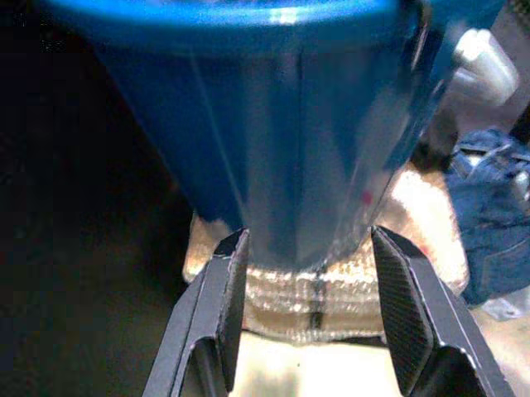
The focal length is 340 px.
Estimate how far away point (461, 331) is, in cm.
6.8
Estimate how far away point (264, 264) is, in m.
0.405
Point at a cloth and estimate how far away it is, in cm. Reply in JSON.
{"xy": [489, 174], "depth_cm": 56.5}
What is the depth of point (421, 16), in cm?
13.6
